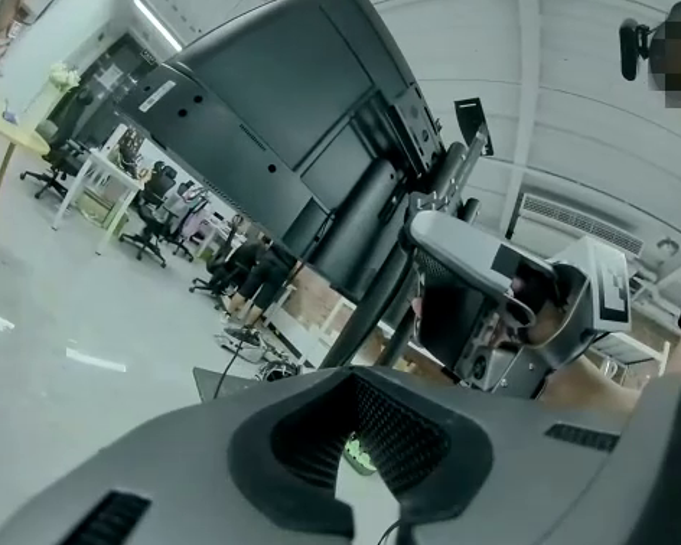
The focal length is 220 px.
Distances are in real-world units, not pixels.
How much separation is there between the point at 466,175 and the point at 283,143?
1.953 ft

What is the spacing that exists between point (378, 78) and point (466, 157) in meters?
0.38

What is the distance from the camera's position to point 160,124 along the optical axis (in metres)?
0.21

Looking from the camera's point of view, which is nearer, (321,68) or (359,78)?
(321,68)

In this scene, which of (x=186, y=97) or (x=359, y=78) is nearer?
(x=186, y=97)

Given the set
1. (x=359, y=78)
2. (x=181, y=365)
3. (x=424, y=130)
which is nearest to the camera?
(x=359, y=78)

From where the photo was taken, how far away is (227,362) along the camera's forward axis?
1.66 meters

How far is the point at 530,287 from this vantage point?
0.12 m

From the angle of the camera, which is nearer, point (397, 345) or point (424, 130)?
point (424, 130)

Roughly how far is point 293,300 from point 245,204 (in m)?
3.13

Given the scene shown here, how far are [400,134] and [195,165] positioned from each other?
1.332 ft

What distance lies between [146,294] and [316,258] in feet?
6.88

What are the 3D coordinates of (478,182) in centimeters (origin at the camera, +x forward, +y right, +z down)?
(205.9, 153.2, -99.4)

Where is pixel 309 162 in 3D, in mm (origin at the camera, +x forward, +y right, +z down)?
(384, -60, -210)

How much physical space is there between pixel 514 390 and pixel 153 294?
97.41 inches

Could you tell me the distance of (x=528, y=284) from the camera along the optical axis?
0.12 m

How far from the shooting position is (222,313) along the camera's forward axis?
247.2 centimetres

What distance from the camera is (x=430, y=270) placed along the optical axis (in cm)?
15.9

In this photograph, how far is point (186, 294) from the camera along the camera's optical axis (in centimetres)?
226.3

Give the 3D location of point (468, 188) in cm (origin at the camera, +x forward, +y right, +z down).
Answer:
(221.9, 149.5, -98.0)

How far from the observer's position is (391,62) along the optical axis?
1.430ft

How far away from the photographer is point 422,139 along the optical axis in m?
0.45

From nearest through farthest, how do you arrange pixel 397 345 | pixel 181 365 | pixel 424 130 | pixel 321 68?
1. pixel 321 68
2. pixel 424 130
3. pixel 397 345
4. pixel 181 365
